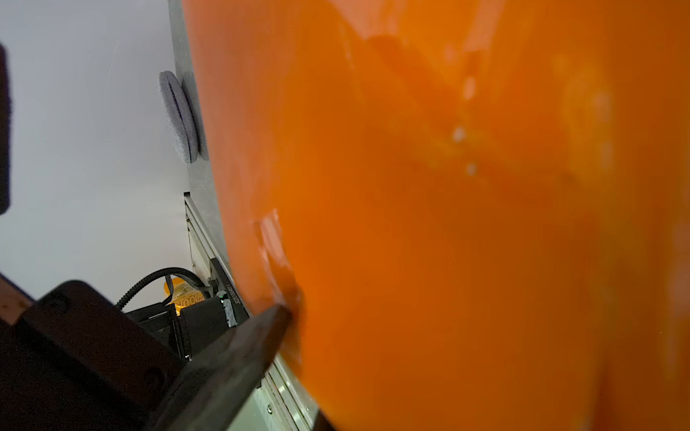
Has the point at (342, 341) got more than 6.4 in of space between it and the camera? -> No
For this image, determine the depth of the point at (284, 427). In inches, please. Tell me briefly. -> It's about 15 in away.
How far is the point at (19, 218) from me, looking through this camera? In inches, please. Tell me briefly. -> It's about 22 in away.
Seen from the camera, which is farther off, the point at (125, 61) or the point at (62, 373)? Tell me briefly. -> The point at (125, 61) is the more distant one.
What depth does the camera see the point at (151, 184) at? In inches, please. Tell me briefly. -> Depth: 25 in.
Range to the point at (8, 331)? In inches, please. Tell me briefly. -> 5 in.
